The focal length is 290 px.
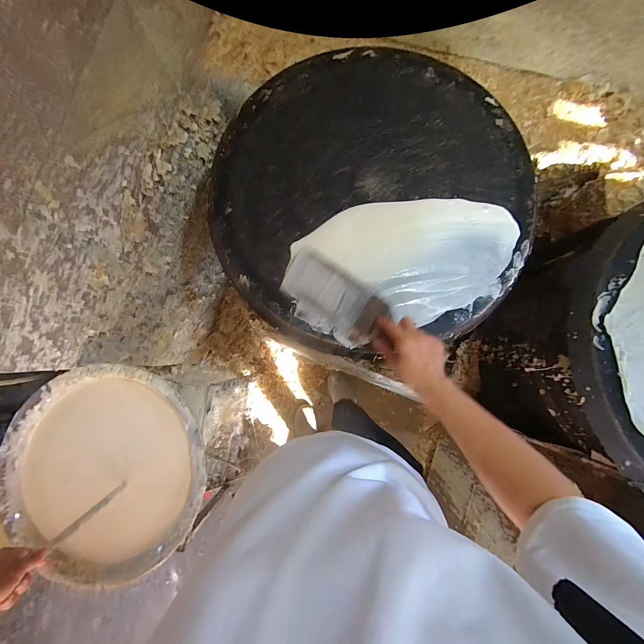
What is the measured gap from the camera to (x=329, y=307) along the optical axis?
51.7 centimetres

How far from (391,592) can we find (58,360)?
664 mm

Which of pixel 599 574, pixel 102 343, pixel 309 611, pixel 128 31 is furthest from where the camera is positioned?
pixel 102 343

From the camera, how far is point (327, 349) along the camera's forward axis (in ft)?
1.72

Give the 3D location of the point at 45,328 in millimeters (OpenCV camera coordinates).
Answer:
(-485, 11, 505)

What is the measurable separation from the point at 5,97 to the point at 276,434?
3.823ft

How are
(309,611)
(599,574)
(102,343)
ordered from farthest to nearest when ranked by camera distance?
(102,343) → (599,574) → (309,611)

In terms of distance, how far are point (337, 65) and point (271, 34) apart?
240 millimetres

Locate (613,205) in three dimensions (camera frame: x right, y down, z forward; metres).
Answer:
(0.629, -0.251, 0.620)

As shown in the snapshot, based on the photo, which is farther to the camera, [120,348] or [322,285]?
[120,348]

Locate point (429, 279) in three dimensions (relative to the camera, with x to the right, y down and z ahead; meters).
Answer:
(0.199, -0.079, 0.532)

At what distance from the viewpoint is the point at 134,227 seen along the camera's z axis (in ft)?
2.11

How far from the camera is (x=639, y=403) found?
0.49 meters

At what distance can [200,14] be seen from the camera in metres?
0.65

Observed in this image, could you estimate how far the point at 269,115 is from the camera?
0.57 metres

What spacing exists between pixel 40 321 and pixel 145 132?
0.42 metres

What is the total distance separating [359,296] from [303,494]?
0.31 m

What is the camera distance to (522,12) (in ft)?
1.96

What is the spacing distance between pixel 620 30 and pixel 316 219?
724 millimetres

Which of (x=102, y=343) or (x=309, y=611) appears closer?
(x=309, y=611)

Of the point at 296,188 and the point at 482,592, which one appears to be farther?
the point at 296,188

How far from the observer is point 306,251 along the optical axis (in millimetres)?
505

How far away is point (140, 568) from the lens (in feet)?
1.86
